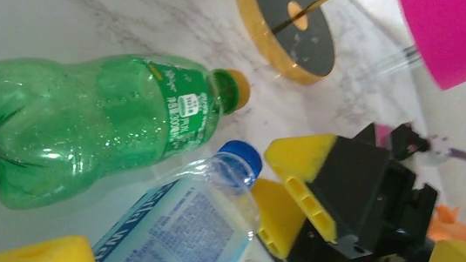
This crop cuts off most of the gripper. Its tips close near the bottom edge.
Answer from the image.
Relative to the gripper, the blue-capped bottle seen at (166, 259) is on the left.
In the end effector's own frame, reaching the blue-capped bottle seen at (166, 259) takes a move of 4.0 cm to the left, 3.9 cm down and 3.4 cm forward.
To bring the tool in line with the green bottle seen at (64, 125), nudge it left.
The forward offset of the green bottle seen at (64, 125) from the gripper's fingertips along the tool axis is 4.9 cm.
